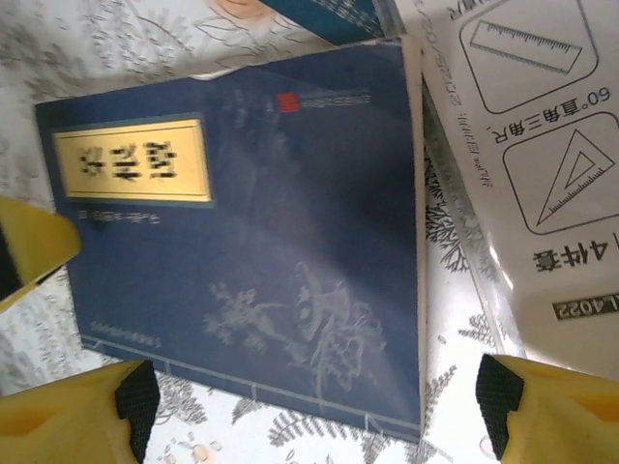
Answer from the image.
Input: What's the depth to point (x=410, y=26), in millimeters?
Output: It's roughly 103mm from the lens.
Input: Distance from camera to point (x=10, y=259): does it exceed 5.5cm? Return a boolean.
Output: True
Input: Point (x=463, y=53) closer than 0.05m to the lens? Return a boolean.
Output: False
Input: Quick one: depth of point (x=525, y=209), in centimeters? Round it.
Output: Somewhere near 10cm.
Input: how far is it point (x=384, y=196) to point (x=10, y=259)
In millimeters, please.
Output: Best guess: 133mm.
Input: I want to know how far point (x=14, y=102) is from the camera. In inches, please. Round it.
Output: Its depth is about 8in.
